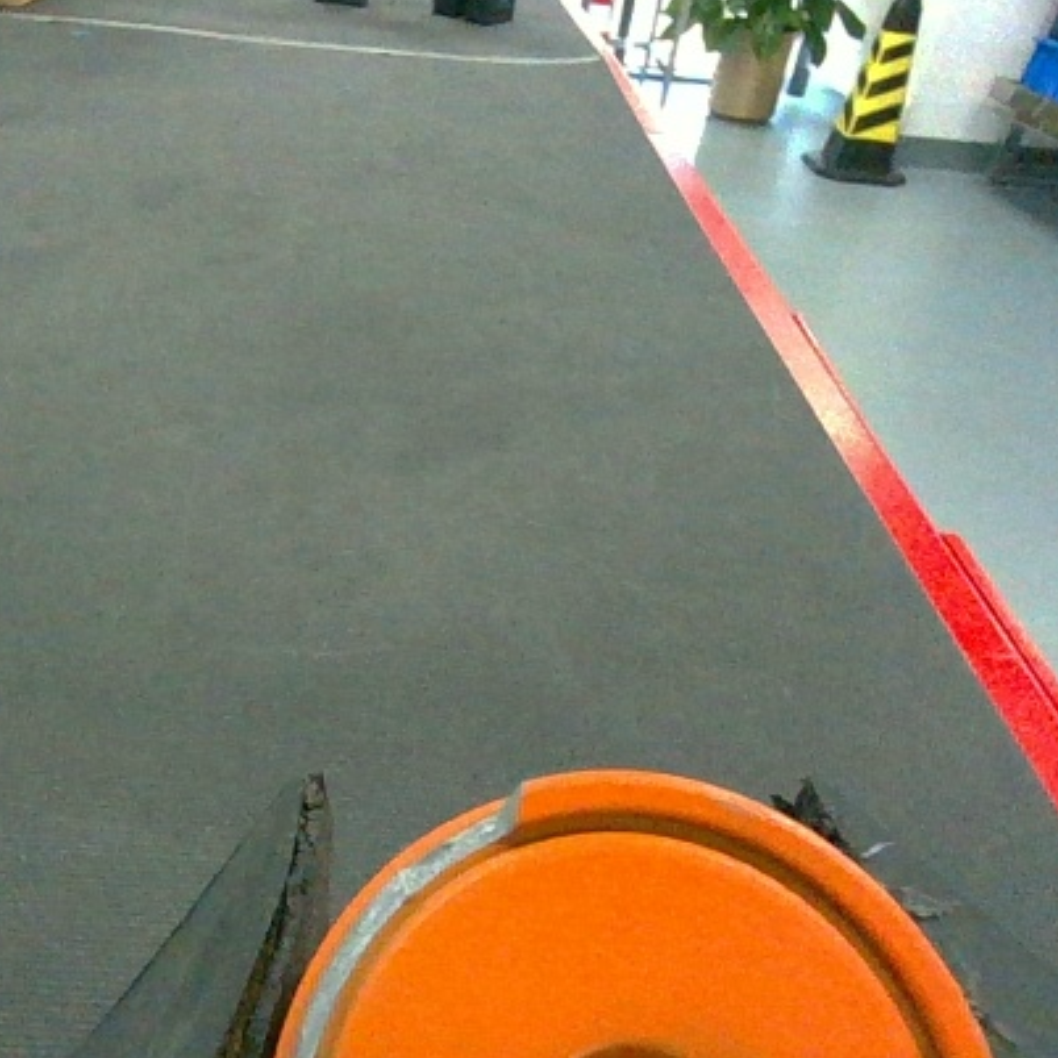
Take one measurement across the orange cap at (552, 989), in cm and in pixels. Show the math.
Real size ≈ 4.2 cm
Opposite edges: (298, 989), (961, 989)
Size in the image = 961 - 298 = 663 px
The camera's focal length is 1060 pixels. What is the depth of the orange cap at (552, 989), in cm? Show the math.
Depth = focal length * real size / size in the image = 1060 * 4.2 / 663 = 6.7 cm
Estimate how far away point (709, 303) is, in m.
0.749
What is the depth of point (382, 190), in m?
0.881
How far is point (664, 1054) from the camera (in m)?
0.063
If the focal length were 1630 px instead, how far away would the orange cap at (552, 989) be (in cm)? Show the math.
Depth = focal length * real size / size in the image = 1630 * 4.2 / 663 = 10.3 cm
